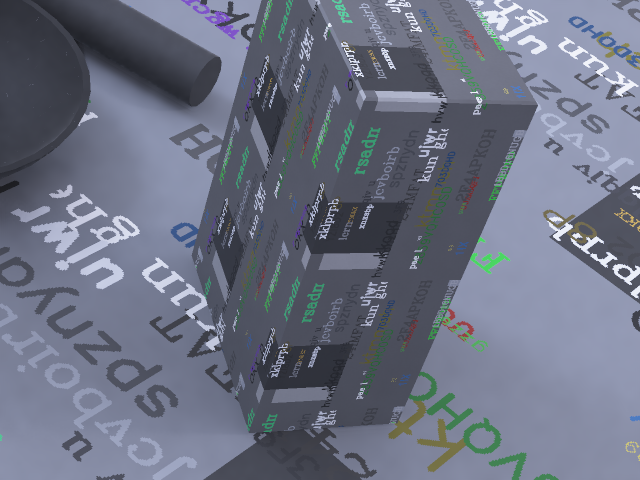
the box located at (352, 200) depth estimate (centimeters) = 45.6
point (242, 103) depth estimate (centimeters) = 52.6
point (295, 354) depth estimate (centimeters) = 50.1
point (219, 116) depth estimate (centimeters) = 65.7
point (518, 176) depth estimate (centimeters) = 68.1
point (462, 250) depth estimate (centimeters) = 48.8
